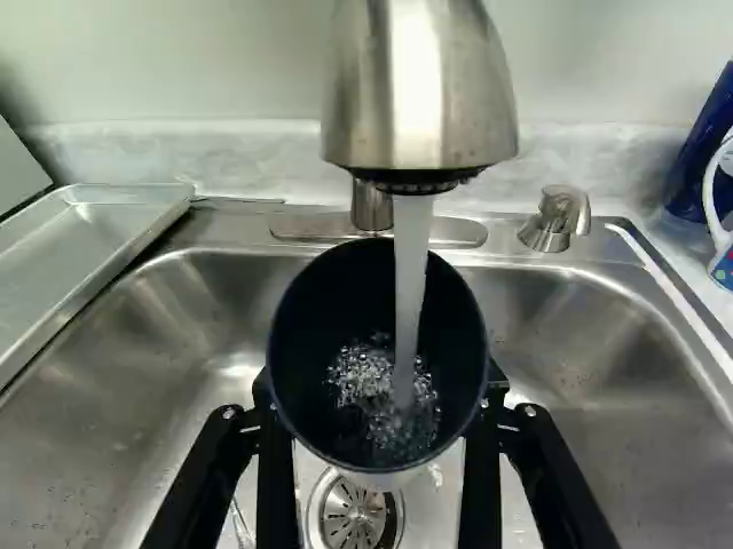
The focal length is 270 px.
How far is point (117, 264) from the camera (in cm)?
27.2
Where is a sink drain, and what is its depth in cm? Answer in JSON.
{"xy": [349, 517], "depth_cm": 31.3}
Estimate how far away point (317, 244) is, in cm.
31.6
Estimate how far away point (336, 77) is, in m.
0.067
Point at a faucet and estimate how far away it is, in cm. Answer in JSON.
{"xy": [535, 233], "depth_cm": 29.9}
